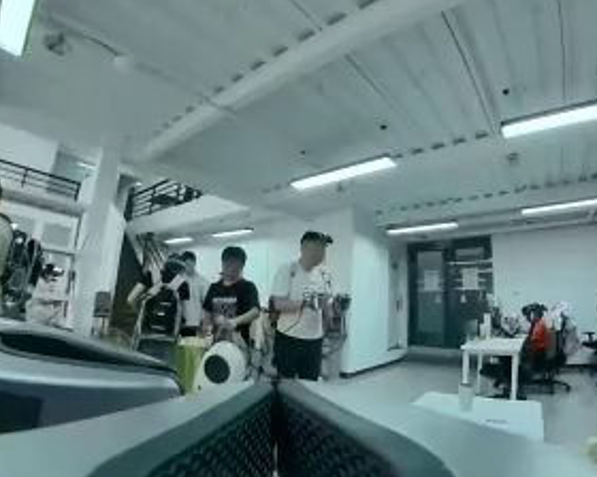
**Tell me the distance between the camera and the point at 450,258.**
5.62 meters

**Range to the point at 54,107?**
2.58 meters

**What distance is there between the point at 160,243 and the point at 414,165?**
4.12 meters

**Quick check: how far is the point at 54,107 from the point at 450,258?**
6.30 meters

